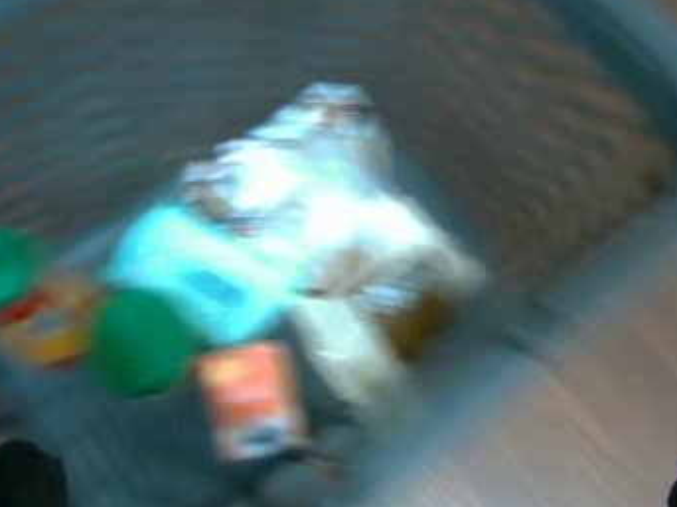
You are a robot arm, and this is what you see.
From this vantage point, how far off is point (425, 300)? Report lengths in metres. Tell me briefly. About 0.489 m.
So how far away from us is point (403, 192) in this picture? Report lengths in metres. Answer in a sentence. It's about 0.521 m away.
Which of point (656, 54) and point (113, 423) is at the front, depth-wise? Answer in a sentence. It's point (656, 54).
camera to point (312, 279) distance pls
Report lengths in metres. Tell me briefly. Somewhere near 0.483 m.
For this image, is point (206, 87) less than 1 m away from the camera? (Y/N) Y
What's the distance to point (249, 184) from the camera position? Report lengths in metres. Tell me briefly. Around 0.496 m.
